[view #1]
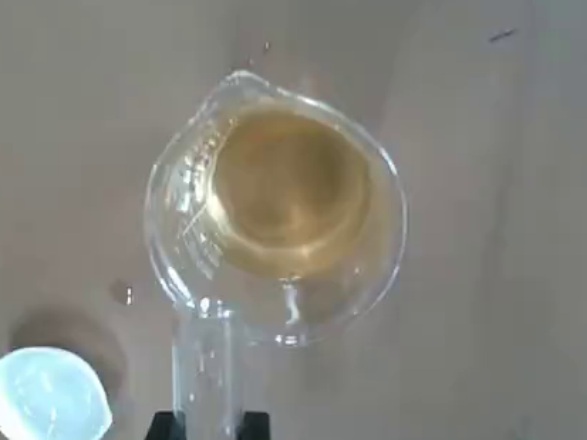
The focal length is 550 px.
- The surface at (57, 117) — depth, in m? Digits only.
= 0.251
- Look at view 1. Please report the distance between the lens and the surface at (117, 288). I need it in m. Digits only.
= 0.274
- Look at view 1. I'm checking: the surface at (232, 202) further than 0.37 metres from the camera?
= no
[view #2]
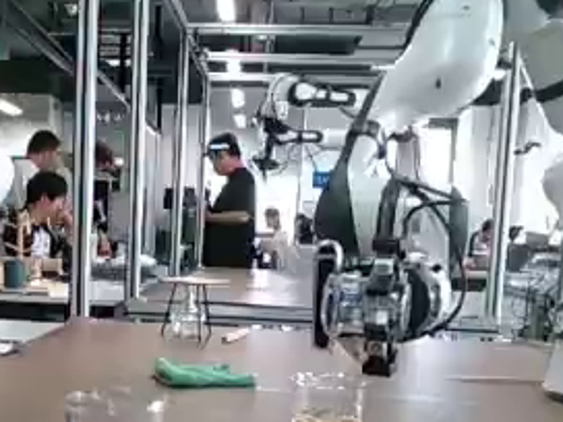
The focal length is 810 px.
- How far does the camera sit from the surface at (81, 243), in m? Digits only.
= 2.089
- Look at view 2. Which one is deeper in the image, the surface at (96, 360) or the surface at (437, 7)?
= surface at (96, 360)
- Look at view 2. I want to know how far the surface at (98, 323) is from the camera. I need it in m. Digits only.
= 1.933
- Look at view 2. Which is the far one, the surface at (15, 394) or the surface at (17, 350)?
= surface at (17, 350)
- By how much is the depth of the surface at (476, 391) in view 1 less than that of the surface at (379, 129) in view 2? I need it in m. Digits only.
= 0.835
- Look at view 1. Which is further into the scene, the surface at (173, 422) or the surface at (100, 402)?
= surface at (100, 402)
